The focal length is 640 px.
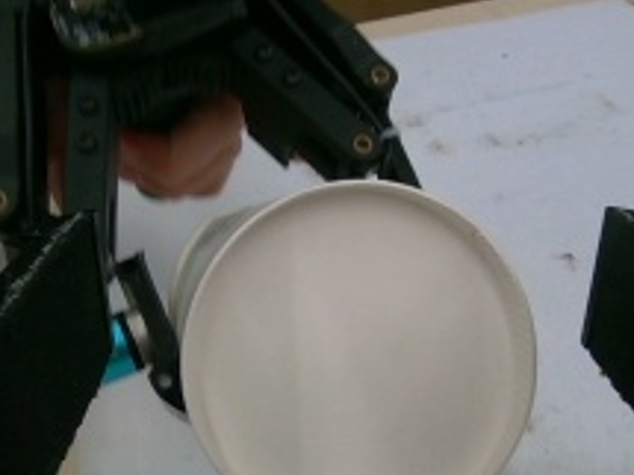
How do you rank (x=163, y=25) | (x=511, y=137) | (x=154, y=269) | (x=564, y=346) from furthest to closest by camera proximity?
(x=511, y=137) → (x=154, y=269) → (x=564, y=346) → (x=163, y=25)

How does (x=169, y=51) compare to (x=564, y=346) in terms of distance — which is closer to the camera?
(x=169, y=51)

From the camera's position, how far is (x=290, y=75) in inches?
6.46

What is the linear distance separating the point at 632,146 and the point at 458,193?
5.00 inches

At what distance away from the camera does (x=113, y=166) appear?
0.511 ft

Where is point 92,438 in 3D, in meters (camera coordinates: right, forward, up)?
(-0.098, 0.270, -0.087)

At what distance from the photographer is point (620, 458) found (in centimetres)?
25.0

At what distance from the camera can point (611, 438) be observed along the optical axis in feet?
0.846

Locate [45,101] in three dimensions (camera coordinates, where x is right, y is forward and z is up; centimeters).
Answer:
(-6.9, 16.4, 3.4)

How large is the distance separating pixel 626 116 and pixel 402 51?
18.7 centimetres

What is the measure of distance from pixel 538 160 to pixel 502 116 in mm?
57

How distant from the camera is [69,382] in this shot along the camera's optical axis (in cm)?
8.7

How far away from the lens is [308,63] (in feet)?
0.573

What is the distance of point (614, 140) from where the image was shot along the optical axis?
43.0 centimetres

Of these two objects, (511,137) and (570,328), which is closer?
(570,328)

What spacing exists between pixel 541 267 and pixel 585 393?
0.268 ft

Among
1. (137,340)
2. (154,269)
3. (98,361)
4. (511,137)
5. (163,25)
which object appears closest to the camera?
(98,361)

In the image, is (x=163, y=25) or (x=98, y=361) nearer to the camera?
(x=98, y=361)

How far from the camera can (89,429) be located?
10.77 inches

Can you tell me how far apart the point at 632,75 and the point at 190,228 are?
1.162 feet

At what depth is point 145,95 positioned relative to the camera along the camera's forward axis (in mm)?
168

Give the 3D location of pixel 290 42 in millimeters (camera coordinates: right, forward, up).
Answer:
(-7, 175, 52)
